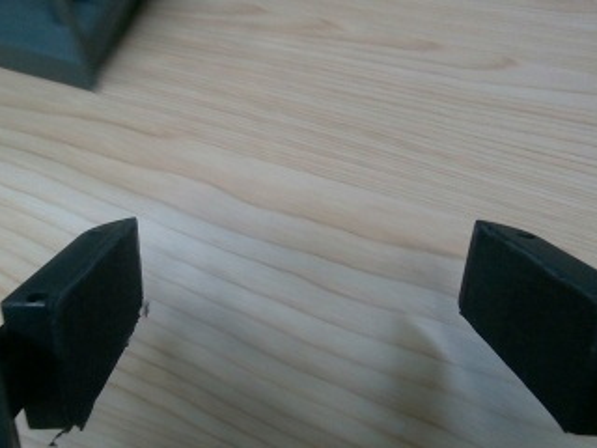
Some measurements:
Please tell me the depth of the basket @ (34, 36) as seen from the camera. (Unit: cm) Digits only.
15.1

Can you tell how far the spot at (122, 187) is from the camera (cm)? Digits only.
13.3

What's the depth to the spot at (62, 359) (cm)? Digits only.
6.0

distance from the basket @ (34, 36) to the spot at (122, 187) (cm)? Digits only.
7.9

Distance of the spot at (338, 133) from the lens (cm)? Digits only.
15.5

